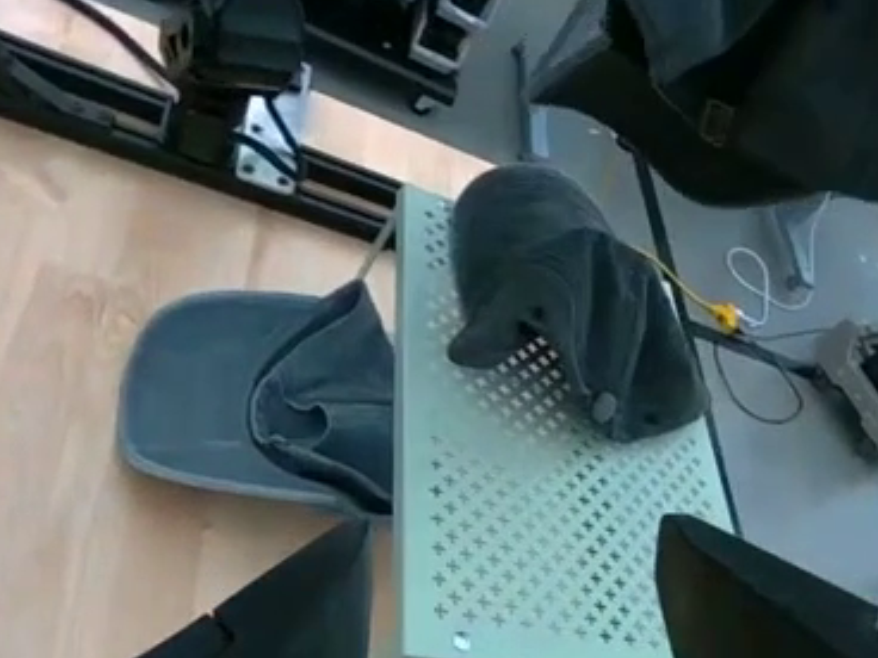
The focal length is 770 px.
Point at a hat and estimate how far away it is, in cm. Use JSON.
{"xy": [554, 282], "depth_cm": 41.1}
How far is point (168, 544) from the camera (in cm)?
47.5
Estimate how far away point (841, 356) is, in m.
2.52
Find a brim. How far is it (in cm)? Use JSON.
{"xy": [208, 339], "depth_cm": 53.4}
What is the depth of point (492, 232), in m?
0.50
